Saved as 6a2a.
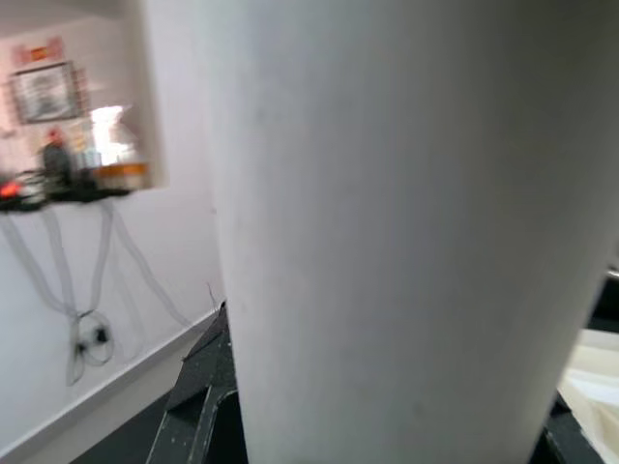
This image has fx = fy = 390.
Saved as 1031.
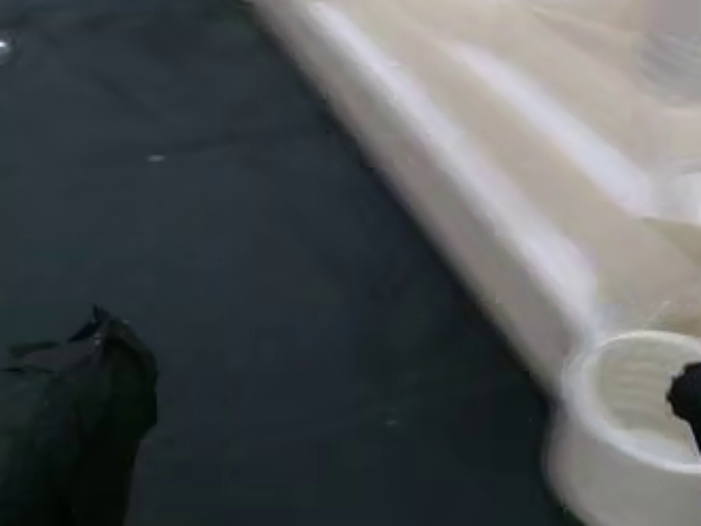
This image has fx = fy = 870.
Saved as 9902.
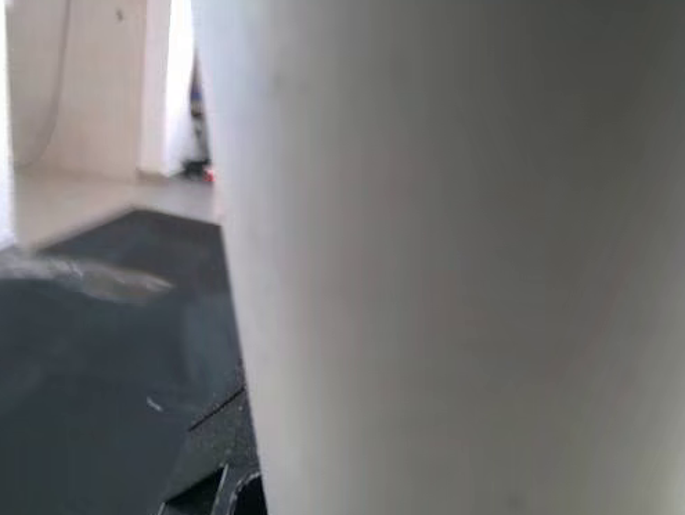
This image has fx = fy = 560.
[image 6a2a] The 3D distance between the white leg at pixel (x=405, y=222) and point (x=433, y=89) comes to 1.4 centimetres.
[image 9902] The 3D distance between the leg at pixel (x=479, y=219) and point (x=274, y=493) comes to 3.9 centimetres.
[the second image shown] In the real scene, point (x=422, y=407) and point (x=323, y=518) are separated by 5.6 centimetres, point to point.
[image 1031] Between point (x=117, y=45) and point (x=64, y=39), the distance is 3.6 centimetres.
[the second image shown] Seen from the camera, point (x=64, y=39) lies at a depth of 54.7 centimetres.
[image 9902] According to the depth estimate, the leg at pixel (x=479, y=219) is 4.0 centimetres from the camera.
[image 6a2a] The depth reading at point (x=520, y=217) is 4.2 centimetres.
